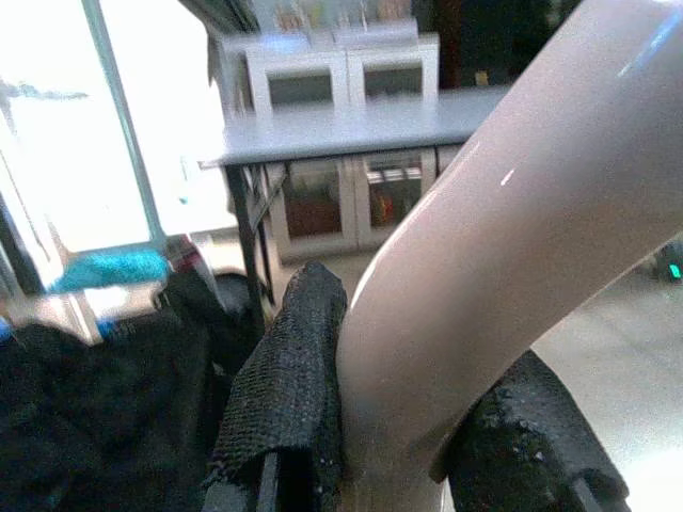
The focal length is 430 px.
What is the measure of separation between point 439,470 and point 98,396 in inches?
35.64

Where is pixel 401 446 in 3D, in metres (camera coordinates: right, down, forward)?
(0.009, 0.029, 0.064)

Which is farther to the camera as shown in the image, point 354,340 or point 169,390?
point 169,390

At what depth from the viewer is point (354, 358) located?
6.3 cm

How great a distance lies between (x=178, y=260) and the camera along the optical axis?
1.183m

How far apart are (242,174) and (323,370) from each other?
79.8cm

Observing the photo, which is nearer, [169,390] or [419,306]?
[419,306]

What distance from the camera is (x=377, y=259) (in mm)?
65

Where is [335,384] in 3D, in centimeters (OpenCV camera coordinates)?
(-0.1, 1.9, 6.3)

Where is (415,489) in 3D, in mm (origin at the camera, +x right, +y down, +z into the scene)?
(12, 38, 69)

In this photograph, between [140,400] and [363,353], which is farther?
[140,400]

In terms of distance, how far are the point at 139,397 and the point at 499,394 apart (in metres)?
0.918

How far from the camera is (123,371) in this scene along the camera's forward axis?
88.5 centimetres

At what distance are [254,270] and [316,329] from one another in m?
0.820

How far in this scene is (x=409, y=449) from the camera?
0.211 feet

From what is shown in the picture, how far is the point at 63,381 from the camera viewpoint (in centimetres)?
81.1

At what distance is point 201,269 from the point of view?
1.160 metres

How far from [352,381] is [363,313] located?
10mm

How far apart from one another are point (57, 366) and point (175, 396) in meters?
0.226

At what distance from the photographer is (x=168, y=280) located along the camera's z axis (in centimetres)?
115.6

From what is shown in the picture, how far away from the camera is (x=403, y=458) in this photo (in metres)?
0.065
